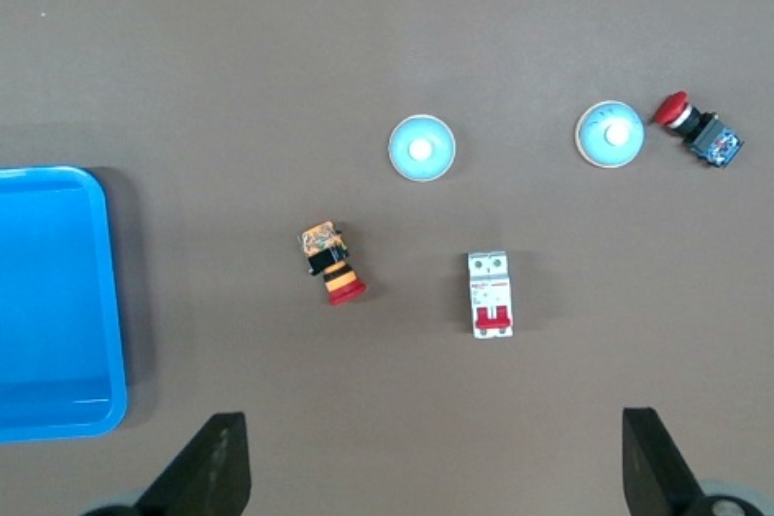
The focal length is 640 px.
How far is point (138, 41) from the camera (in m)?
0.607
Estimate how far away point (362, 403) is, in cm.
64.1
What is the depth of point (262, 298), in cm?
63.0
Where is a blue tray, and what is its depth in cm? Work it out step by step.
Location: (33, 311)
Endpoints: (21, 170), (38, 437)
Apparent size = √((38 − 21)² + (437 − 170)²) = 268 px
Real size ≈ 25.9 cm
Distance from the camera = focal length × real size ÷ apparent size = 640 × 25.9 ÷ 268 = 61.9 cm
